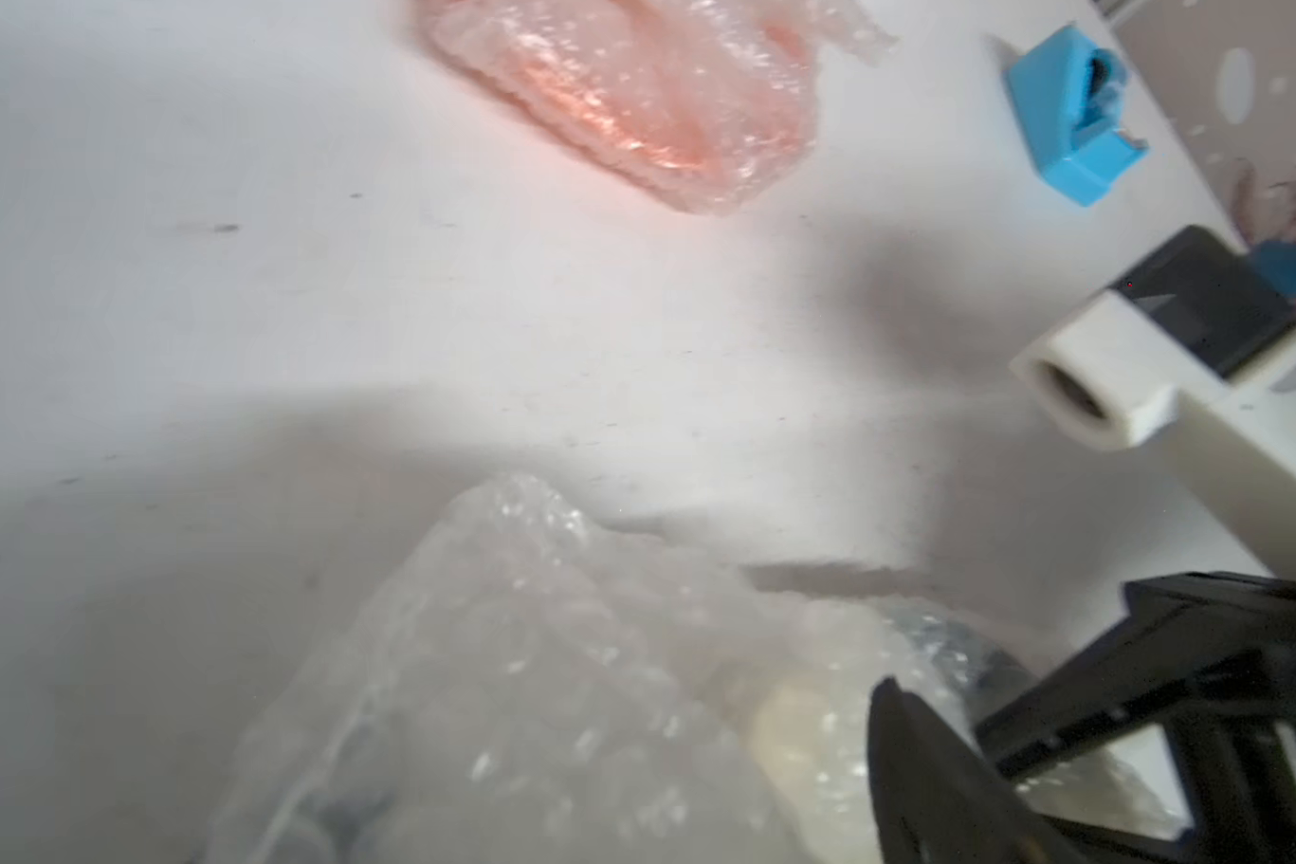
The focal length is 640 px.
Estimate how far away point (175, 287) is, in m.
0.13
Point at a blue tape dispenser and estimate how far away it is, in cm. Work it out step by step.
Position in the image: (1070, 79)
Edge pixels: (1049, 38), (1110, 187)
Size in the image = √((1110 - 1049)² + (187 - 38)²) = 161 px
Physical size ≈ 9.8 cm
Distance = focal length · physical size / size in the image = 640 · 9.8 / 161 = 39.0 cm
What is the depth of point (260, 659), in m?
0.11
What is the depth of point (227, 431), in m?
0.12
